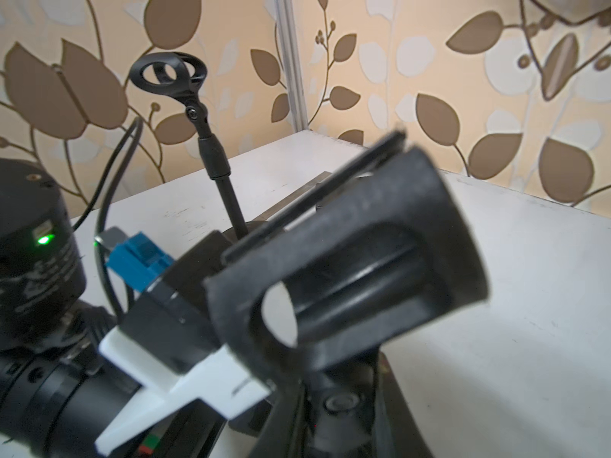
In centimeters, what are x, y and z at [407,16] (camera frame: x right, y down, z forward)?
(18.3, -35.2, 43.1)

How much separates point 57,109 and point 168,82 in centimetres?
41.0

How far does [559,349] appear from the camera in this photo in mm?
205

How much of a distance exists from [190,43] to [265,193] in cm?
35.7

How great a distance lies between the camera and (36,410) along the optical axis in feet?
0.439

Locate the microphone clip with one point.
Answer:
[351,285]

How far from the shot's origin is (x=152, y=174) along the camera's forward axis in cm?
63.0

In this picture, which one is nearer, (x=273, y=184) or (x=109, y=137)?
(x=273, y=184)

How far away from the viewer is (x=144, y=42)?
535mm

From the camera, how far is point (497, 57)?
352mm

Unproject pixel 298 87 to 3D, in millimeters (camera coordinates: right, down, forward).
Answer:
(-14, -372, 724)

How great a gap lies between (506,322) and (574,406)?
0.071m

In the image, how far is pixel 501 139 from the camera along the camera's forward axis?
0.393 metres

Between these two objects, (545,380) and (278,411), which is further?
(545,380)

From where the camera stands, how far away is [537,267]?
272 mm

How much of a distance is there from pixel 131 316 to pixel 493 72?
51.2cm

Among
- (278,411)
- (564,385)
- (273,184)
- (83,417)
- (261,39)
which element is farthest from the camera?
(261,39)

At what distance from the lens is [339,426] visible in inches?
2.71
